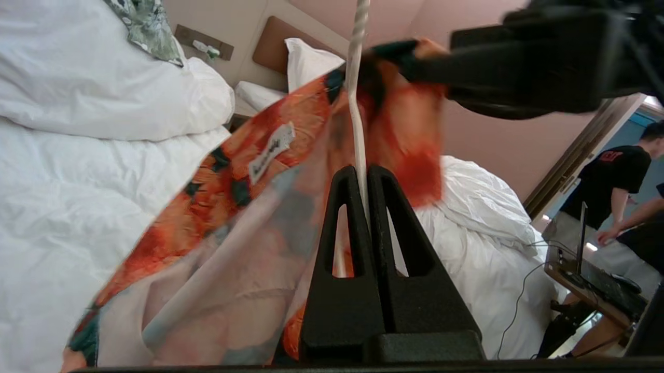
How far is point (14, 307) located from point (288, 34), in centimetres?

Straight line: 198.8 centimetres.

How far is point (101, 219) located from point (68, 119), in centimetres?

Straight line: 33.2 centimetres.

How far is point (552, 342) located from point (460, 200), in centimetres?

Straight line: 63.2 centimetres.

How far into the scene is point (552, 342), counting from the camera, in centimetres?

Roughly 122.1 centimetres from the viewpoint.

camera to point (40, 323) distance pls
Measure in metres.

It's about 0.394 metres away.

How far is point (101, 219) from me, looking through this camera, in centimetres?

Close to 59.9 centimetres.

